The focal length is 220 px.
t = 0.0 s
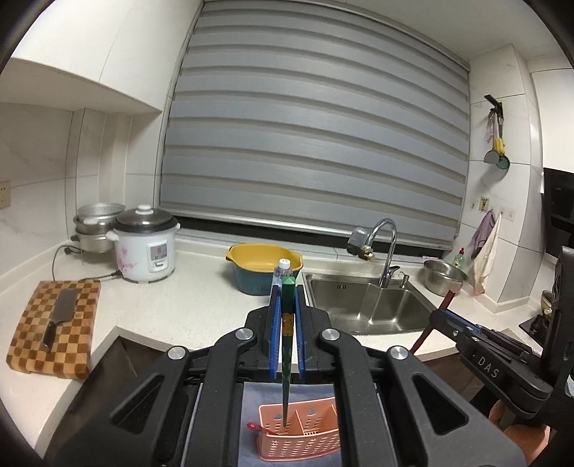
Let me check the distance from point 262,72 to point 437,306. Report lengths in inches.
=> Roughly 52.3 inches
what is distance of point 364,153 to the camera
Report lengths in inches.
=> Roughly 37.4 inches
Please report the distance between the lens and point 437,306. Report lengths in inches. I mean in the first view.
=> Roughly 30.2 inches
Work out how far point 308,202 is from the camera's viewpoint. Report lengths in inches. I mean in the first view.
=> Roughly 39.5 inches
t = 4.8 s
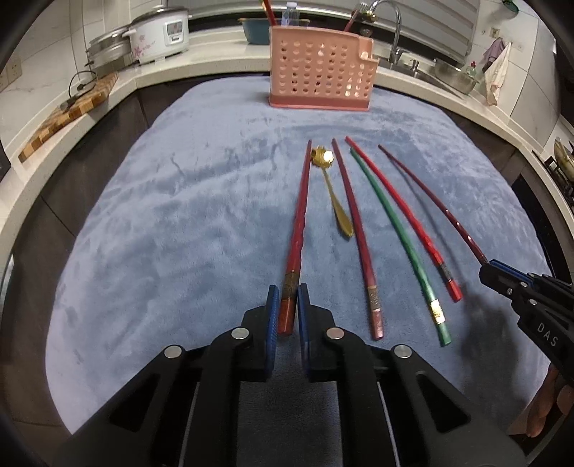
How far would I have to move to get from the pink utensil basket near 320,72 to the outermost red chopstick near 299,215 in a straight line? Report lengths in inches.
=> Roughly 10.3 inches
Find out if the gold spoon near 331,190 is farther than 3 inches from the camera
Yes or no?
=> Yes
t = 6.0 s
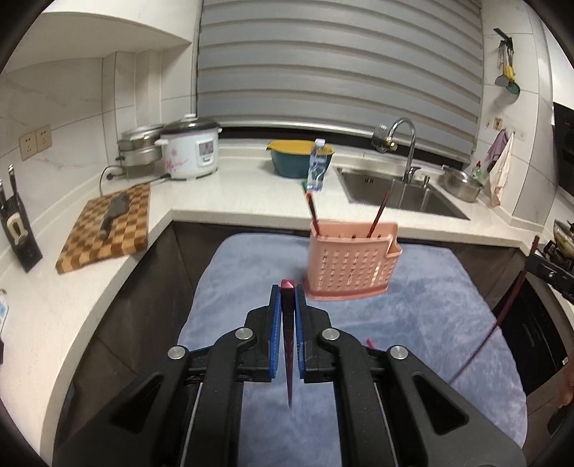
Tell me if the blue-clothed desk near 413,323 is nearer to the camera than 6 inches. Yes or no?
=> No
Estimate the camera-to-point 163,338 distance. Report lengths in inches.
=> Roughly 22.6 inches
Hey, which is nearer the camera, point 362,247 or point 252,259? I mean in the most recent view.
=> Point 362,247
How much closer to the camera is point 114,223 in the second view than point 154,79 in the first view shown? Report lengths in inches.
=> 18.2 inches
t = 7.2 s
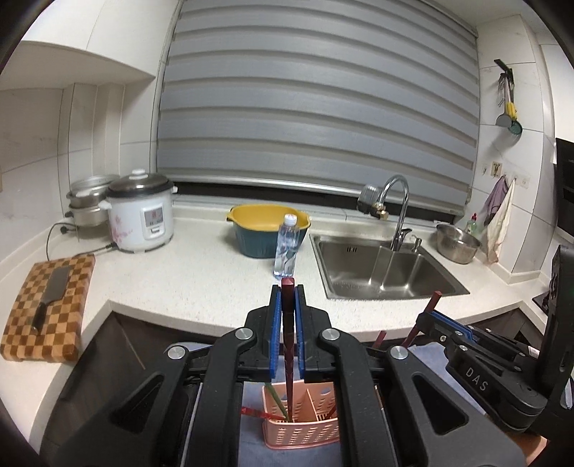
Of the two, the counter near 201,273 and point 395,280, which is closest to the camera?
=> The counter near 201,273
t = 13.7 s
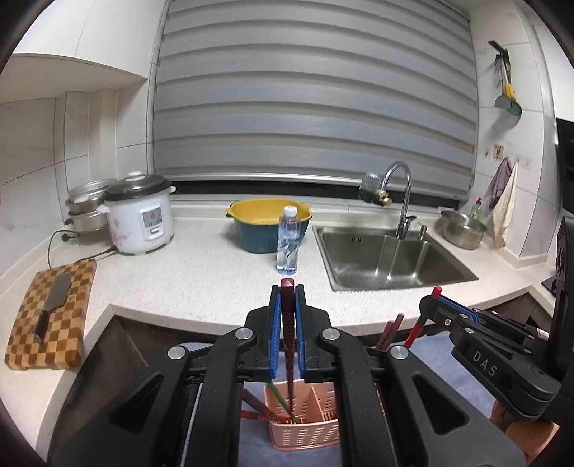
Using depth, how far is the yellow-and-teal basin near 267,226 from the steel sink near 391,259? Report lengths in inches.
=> Roughly 24.3 inches
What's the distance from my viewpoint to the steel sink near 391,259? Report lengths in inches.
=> Roughly 36.0 inches
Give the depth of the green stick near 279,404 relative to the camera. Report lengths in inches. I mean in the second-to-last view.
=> Roughly 8.9 inches
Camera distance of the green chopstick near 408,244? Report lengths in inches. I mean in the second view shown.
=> Roughly 7.0 inches
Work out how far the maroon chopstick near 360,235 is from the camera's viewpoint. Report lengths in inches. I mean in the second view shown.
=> Roughly 7.1 inches
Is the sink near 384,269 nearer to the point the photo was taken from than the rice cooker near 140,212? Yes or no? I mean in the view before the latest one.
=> No
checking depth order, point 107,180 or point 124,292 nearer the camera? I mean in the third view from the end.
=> Point 124,292
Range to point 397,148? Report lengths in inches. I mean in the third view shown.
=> Roughly 43.1 inches
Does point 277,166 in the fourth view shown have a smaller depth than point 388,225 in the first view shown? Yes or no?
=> Yes
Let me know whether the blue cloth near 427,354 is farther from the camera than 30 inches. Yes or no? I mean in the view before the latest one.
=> No
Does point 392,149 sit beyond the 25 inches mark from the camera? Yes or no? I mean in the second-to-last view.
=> Yes
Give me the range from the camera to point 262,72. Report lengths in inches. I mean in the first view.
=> Roughly 32.6 inches
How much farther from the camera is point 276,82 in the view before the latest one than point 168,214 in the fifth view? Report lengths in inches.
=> 4.1 inches
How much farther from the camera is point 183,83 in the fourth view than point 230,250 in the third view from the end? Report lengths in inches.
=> 6.8 inches
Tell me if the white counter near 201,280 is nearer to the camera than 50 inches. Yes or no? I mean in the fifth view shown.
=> Yes
